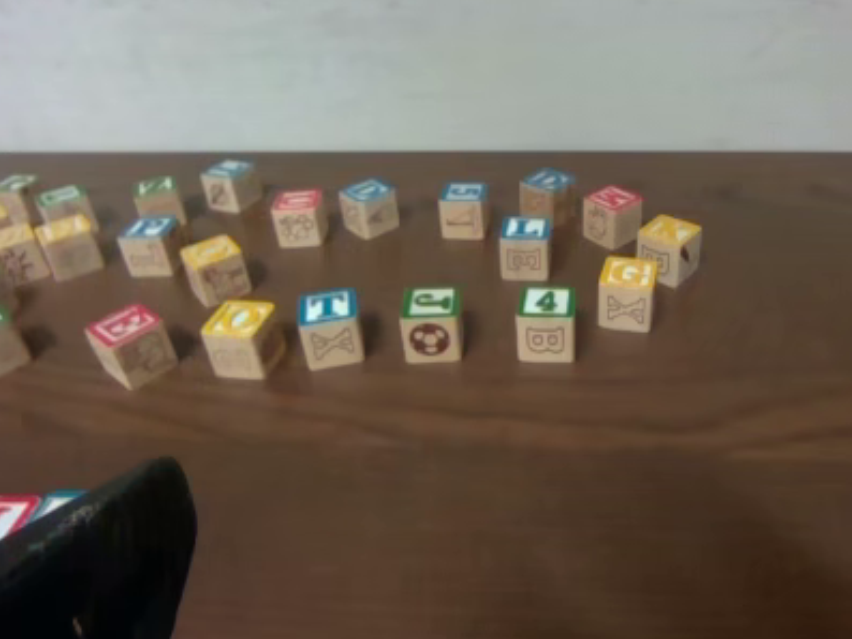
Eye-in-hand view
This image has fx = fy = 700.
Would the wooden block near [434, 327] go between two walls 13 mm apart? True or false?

false

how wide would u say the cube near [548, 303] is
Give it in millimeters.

29 mm

